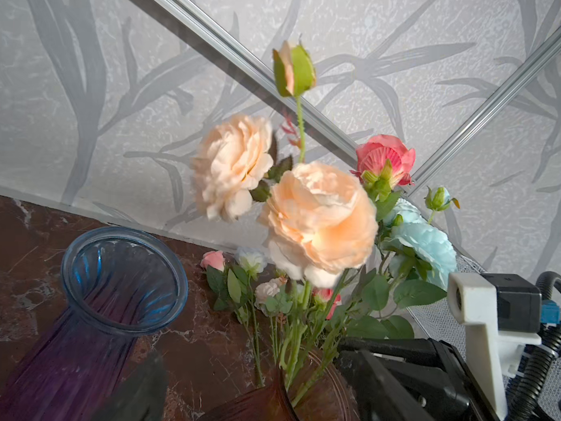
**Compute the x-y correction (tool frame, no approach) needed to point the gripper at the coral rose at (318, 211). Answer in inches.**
1.3 in right, 0.7 in up

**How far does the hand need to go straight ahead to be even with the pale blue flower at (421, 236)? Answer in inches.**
7.2 in

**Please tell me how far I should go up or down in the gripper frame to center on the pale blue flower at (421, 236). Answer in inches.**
2.6 in down

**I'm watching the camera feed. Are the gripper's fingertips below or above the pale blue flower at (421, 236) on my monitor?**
below

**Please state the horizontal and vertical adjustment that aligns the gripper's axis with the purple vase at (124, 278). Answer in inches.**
5.2 in left, 3.4 in down

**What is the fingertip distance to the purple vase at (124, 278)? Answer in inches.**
8.5 in

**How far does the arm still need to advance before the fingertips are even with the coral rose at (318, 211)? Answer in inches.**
3.0 in

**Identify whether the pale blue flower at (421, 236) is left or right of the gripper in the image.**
right

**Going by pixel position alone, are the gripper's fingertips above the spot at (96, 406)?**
yes

